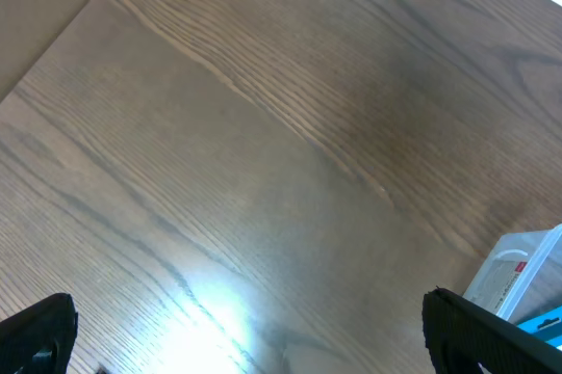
Relative to the jaws, the side-to-side position of the container seen at <533, 252> is 26.4 cm to the right.
The forward offset of the container seen at <533, 252> from the gripper's fingertips along the approach axis is 19.2 cm.
